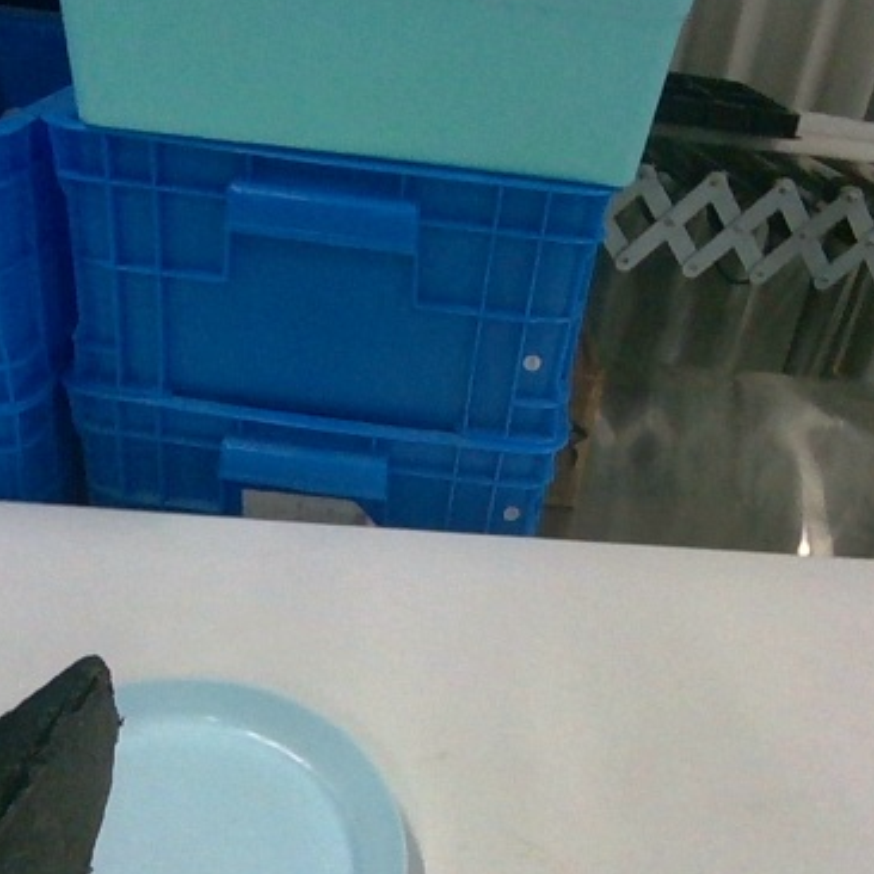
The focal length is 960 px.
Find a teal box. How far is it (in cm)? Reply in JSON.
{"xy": [364, 44], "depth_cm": 47.0}
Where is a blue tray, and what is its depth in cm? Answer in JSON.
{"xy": [244, 865], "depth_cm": 36.6}
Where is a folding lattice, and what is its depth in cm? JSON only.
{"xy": [796, 232], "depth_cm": 143.3}
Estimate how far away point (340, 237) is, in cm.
51.7
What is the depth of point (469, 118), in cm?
48.9
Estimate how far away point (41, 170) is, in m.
0.525
